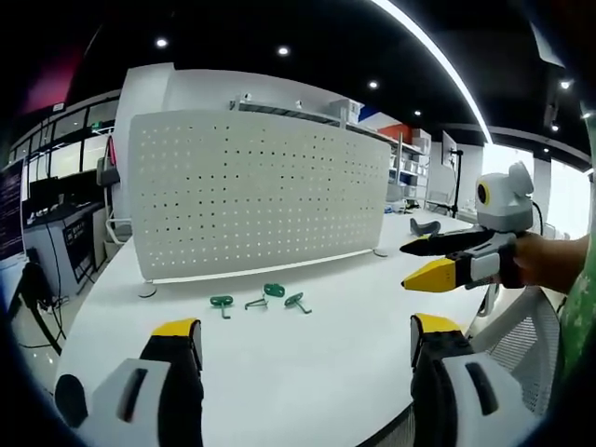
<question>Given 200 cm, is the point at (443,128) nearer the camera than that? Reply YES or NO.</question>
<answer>NO</answer>
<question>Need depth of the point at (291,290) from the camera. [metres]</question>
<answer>roughly 0.411 m</answer>
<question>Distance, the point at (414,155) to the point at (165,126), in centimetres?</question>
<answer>roughly 513.8 cm</answer>
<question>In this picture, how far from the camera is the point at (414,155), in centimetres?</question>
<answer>roughly 409.6 cm</answer>
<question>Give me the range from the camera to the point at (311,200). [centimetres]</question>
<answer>roughly 48.6 cm</answer>
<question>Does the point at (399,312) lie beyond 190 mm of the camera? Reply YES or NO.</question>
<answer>YES</answer>
